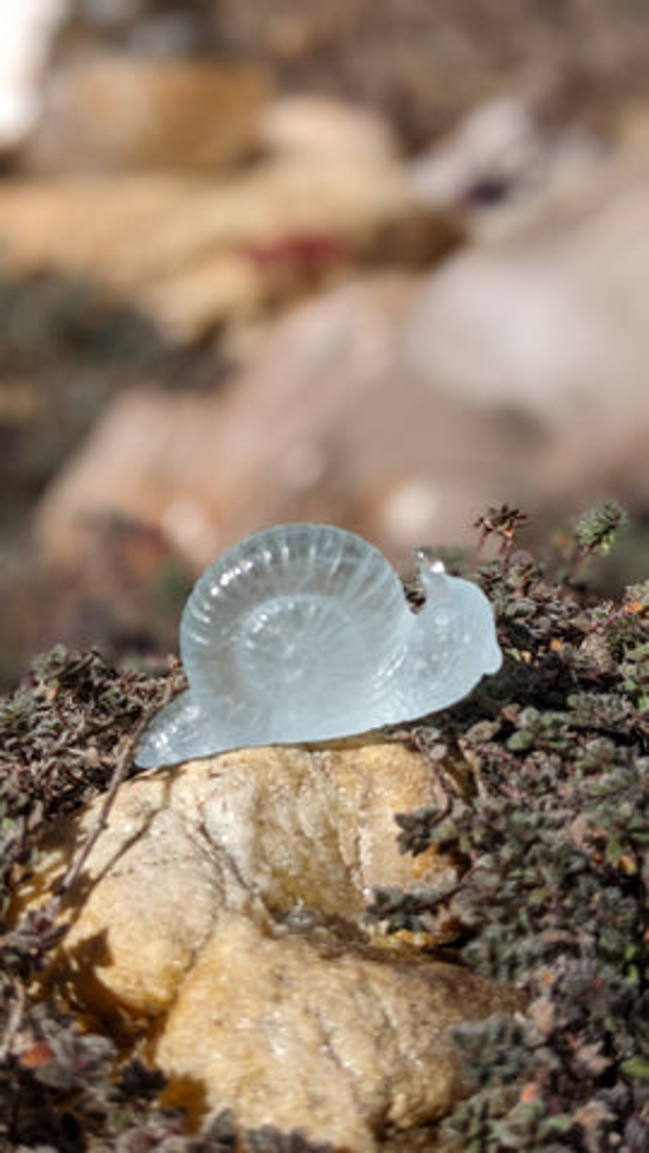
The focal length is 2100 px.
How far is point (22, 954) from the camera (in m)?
0.29
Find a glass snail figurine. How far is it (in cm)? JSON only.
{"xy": [316, 644], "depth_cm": 30.7}
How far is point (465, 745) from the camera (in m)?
0.31
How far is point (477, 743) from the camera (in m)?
0.31
